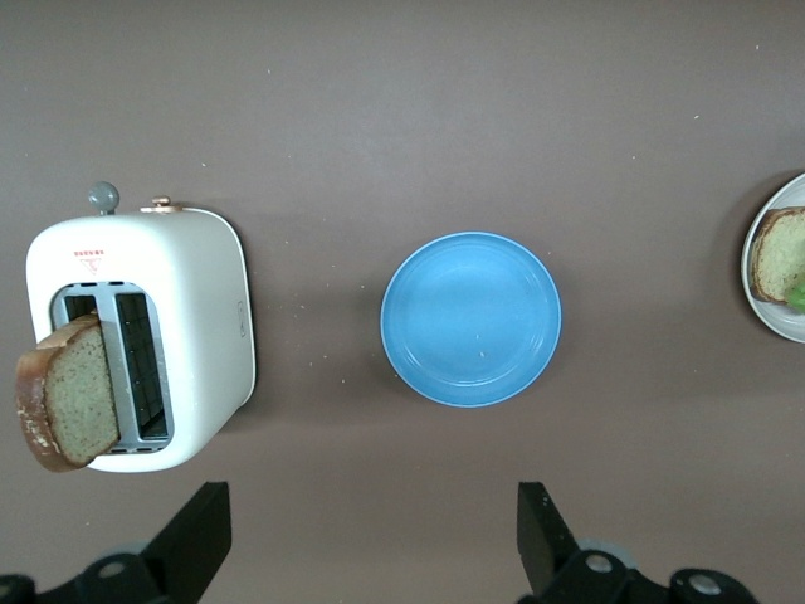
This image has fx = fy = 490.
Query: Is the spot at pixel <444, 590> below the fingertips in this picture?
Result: yes
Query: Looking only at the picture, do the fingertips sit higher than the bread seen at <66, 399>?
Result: no
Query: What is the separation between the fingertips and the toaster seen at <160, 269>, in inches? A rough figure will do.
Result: 12
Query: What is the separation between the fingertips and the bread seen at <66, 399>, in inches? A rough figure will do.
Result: 12
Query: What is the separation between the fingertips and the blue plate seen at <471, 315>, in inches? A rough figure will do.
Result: 16
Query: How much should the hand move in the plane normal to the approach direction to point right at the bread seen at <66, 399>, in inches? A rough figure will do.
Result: left by 10, down by 1
